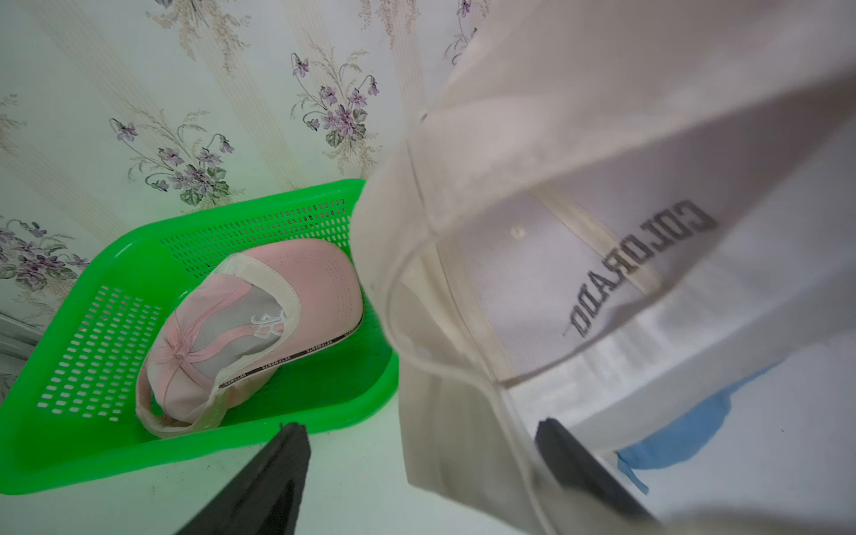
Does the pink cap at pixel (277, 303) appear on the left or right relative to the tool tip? left
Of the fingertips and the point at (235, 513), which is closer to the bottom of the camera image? the point at (235, 513)
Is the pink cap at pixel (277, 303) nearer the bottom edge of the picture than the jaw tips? no
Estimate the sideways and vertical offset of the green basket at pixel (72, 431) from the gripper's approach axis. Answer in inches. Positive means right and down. -13.5, 7.2
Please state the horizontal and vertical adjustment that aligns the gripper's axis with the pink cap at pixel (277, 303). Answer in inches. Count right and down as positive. -7.3, 5.0
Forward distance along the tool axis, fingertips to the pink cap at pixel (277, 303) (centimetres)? 26.0
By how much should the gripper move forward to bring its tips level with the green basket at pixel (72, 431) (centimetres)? 13.0
